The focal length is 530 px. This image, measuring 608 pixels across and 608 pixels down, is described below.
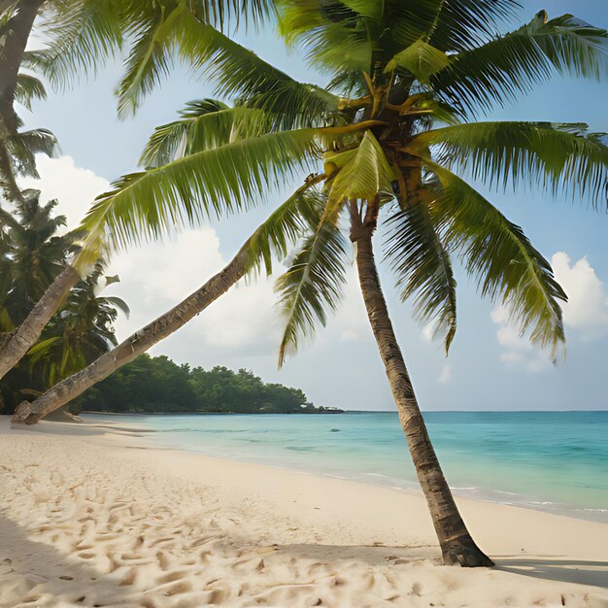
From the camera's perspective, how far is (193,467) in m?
10.8

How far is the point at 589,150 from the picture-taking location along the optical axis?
501cm

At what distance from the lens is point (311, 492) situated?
8969 mm

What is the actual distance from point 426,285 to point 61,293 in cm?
445

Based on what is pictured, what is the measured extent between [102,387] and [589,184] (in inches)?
1810

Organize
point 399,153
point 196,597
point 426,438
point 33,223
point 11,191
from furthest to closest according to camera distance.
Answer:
point 33,223 > point 11,191 > point 399,153 > point 426,438 > point 196,597

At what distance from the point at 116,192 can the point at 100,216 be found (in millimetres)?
318

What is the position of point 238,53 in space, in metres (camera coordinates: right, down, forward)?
(-0.73, -2.79, 5.91)

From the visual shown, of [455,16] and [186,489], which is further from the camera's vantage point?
[186,489]

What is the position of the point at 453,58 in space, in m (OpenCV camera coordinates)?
(1.57, -2.58, 5.57)

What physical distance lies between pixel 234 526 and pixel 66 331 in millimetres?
16861

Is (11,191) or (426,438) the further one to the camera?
(11,191)

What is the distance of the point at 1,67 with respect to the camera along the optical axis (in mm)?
7156

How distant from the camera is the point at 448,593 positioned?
338cm

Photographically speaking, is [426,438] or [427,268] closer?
[426,438]

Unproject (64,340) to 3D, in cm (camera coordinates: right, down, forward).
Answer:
(-883, 134, 1952)

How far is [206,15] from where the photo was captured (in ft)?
19.0

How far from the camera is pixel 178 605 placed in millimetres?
3047

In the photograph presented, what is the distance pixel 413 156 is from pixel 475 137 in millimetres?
640

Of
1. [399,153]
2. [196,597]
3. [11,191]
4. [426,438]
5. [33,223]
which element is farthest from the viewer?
[33,223]

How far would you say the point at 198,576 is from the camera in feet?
11.8

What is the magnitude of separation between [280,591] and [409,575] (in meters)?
0.99

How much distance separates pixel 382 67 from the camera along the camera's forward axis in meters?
5.57
